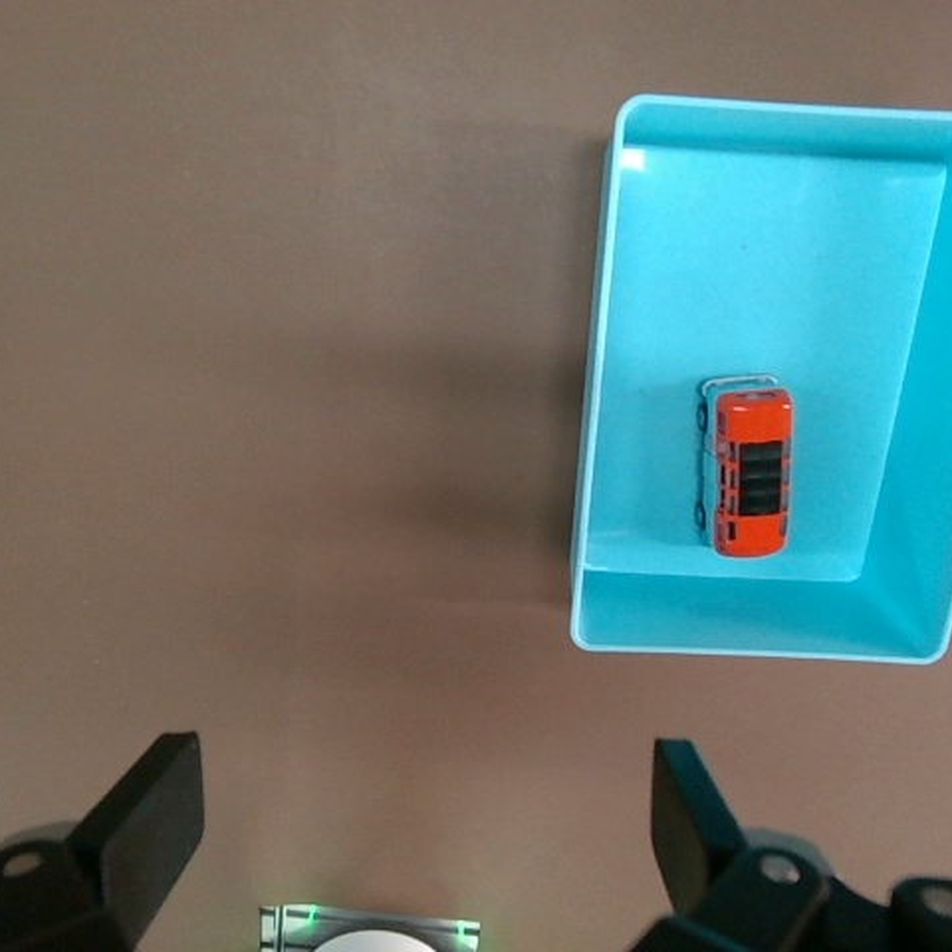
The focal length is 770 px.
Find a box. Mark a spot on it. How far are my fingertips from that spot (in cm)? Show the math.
Where the fingertips would meet: pixel (434, 758), depth ≈ 16.4 cm
Box: pixel (839, 258), depth ≈ 50.6 cm
Ahead = object depth - fingertip depth = 50.6 - 16.4 = 34.2 cm
Right of the fingertips ≈ 24.6 cm
Down from the fingertips ≈ -20.6 cm
Total distance = sqrt(ahead^2 + right^2 + down^2) = sqrt(34.2^2 + 24.6^2 + (-20.6)^2) = 46.9 cm
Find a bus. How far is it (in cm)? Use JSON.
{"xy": [748, 473], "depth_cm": 49.0}
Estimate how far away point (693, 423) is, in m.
0.539
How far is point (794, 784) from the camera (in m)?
0.626
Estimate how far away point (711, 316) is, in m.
0.518
